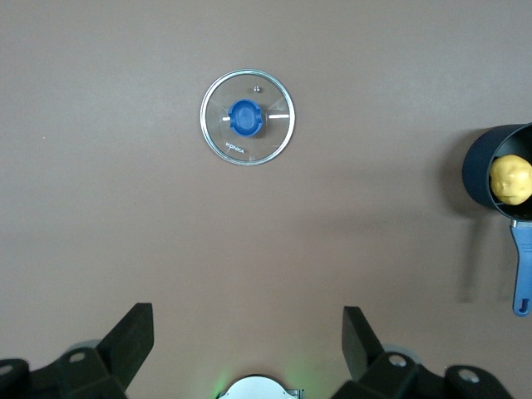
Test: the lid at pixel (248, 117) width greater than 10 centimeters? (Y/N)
Y
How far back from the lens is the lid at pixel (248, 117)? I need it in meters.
About 0.545 meters
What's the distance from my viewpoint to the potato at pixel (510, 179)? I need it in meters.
About 0.539 meters
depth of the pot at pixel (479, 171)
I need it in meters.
About 0.555 meters
